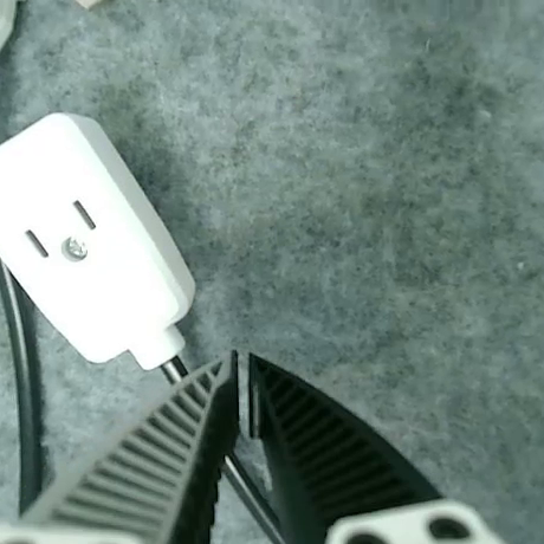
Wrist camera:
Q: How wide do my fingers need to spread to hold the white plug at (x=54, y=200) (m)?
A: 0.032
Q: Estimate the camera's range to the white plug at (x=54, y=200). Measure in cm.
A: 11.0
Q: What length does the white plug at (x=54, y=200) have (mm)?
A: 56
